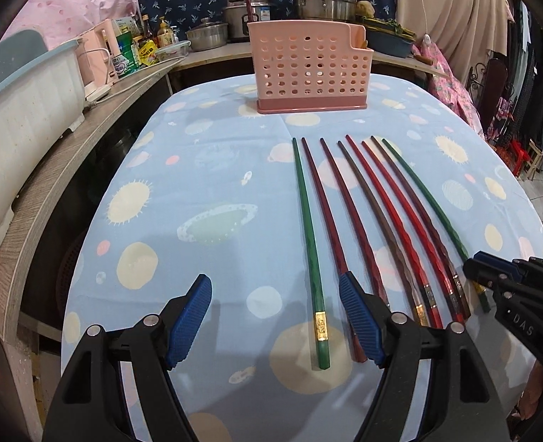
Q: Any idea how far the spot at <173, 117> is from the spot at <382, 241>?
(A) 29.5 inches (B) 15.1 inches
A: B
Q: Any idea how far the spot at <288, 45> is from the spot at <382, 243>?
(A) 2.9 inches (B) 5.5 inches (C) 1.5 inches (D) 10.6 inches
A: D
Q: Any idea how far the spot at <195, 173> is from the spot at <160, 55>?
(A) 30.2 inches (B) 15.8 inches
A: A
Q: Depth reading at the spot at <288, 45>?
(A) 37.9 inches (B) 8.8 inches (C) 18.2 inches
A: B
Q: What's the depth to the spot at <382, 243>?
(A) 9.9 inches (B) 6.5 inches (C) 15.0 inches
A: B
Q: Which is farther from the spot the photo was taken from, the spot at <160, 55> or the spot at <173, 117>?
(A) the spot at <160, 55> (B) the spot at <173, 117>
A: A
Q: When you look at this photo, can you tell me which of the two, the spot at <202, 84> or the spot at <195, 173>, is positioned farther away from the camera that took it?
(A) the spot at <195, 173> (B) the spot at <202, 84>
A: B
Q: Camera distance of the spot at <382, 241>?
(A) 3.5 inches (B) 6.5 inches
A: B
